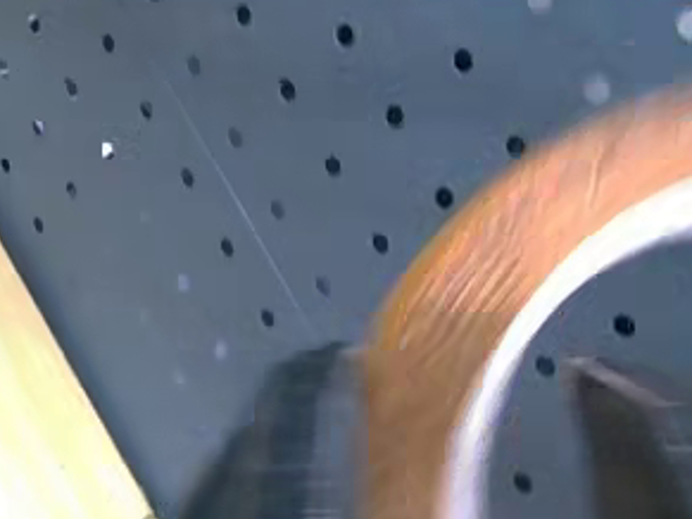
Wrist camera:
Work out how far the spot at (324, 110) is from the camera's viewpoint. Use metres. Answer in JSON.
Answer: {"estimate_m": 0.259}
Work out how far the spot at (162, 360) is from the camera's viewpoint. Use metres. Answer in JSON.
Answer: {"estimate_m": 0.332}
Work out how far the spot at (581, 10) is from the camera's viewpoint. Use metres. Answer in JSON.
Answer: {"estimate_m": 0.210}
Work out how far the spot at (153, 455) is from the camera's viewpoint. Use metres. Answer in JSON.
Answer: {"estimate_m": 0.346}
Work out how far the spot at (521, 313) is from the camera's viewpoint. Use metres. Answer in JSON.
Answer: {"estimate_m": 0.104}
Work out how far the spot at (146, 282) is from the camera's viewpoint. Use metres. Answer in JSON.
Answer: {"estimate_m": 0.326}
